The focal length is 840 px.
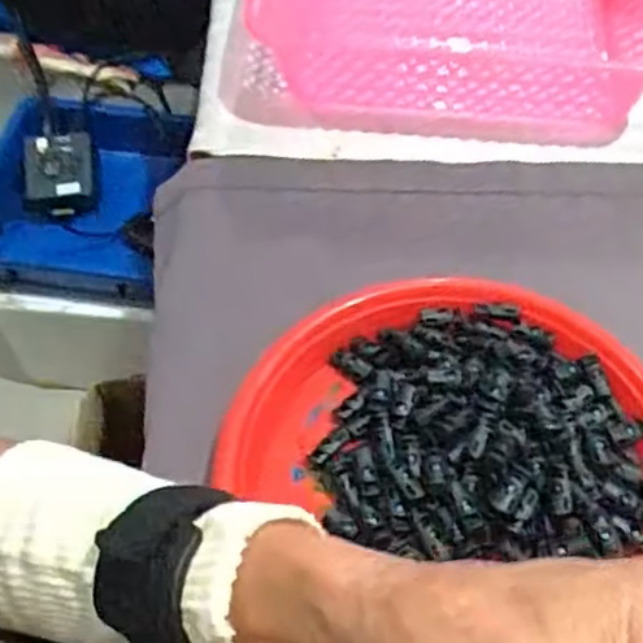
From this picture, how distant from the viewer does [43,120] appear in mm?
1055

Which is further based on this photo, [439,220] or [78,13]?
[78,13]

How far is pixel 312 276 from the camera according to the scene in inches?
22.58

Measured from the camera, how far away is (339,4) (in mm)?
690

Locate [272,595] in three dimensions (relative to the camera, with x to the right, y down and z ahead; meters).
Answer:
(-0.013, 0.075, 0.227)

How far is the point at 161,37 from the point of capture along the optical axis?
1051mm

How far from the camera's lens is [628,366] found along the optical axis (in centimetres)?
49.2

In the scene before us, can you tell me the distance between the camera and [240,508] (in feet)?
0.817

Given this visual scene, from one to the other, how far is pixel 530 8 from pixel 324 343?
38.0 cm

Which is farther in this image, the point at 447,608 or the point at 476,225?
the point at 476,225

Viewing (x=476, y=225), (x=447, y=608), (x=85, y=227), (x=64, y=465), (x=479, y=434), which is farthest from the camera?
(x=85, y=227)

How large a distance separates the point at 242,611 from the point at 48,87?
0.963 m

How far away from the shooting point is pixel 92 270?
93.9 centimetres

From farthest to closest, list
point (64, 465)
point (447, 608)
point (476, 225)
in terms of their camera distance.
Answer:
1. point (476, 225)
2. point (64, 465)
3. point (447, 608)

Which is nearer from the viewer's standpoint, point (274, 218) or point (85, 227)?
point (274, 218)

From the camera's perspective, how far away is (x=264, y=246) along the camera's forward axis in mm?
576

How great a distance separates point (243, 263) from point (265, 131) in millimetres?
116

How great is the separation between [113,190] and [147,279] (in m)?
0.145

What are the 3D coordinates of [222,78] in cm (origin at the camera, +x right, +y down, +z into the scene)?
(-7.8, -19.4, 68.2)

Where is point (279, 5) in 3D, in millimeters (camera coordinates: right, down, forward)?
(-30, -232, 628)

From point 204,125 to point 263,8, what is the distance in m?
0.095

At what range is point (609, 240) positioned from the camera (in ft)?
1.829

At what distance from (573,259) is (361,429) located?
0.195 m
